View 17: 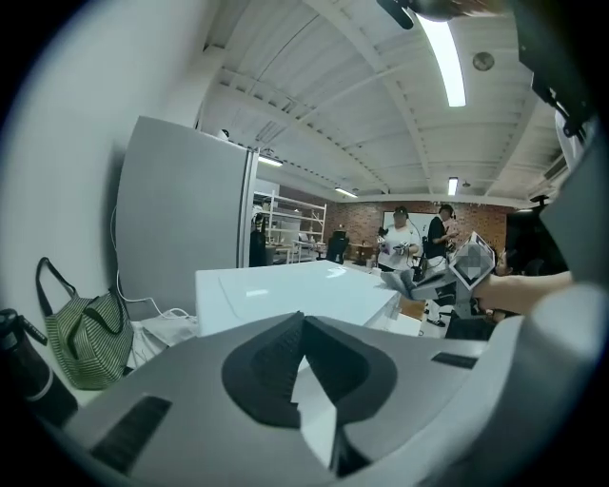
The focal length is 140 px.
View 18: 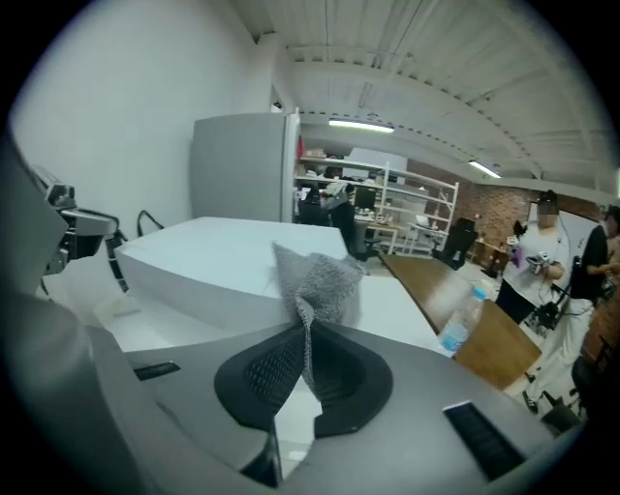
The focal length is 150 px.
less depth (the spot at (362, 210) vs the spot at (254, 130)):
The spot at (254, 130).
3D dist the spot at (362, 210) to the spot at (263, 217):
2.54 meters.
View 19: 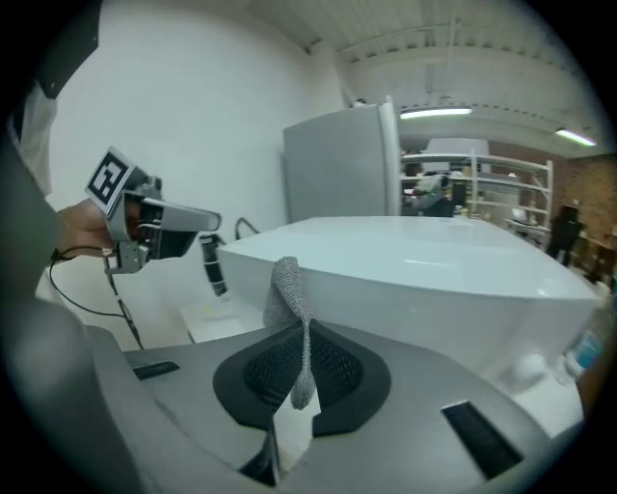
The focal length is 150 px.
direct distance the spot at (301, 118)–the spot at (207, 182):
0.96 meters.
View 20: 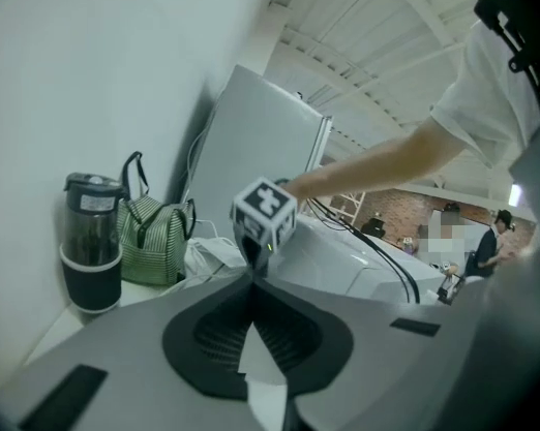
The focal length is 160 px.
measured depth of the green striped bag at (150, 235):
0.31 meters.
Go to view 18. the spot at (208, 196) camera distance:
0.69 meters.
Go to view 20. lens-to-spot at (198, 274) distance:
0.43 meters.
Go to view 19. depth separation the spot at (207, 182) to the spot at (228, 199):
0.10 meters.
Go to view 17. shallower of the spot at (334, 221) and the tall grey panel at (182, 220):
The tall grey panel at (182, 220).
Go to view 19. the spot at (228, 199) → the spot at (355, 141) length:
0.66 meters.
